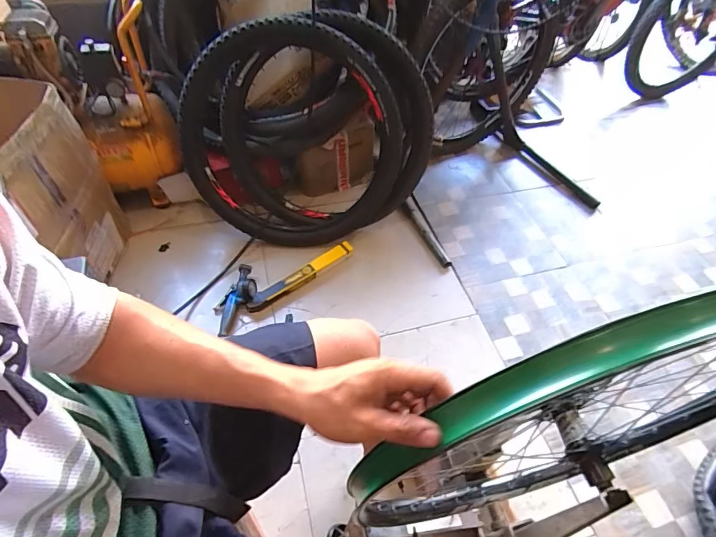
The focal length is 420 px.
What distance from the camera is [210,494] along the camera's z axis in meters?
0.481

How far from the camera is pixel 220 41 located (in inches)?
44.86

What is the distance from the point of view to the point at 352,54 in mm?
1169

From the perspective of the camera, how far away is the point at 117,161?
131.8 centimetres

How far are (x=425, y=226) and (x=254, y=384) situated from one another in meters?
1.173

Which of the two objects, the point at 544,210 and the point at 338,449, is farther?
the point at 544,210

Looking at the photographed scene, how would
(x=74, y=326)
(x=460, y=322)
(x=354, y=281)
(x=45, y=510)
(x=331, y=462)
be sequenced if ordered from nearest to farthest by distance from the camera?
(x=45, y=510) → (x=74, y=326) → (x=331, y=462) → (x=460, y=322) → (x=354, y=281)

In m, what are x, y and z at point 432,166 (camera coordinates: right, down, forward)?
(0.308, -0.421, 1.704)

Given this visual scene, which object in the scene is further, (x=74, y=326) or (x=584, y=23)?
(x=584, y=23)

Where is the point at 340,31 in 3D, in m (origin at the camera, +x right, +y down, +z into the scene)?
(-0.046, -0.650, 1.143)

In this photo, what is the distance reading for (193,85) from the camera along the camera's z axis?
128.3cm

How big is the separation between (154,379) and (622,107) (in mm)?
2634

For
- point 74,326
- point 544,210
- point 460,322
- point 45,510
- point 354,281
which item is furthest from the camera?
point 544,210

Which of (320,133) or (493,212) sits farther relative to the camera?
(493,212)

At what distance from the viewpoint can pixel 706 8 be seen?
74.46 inches

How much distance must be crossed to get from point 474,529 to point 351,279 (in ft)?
2.629

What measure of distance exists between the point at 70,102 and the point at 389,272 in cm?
106.8

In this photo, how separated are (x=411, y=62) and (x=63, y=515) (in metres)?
1.234

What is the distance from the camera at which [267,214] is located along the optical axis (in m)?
1.444

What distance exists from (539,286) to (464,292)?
26.1 cm

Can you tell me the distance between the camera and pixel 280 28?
112.4 centimetres

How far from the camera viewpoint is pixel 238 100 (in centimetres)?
127.9

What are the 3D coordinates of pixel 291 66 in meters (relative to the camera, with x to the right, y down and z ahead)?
(-0.192, -0.593, 1.231)
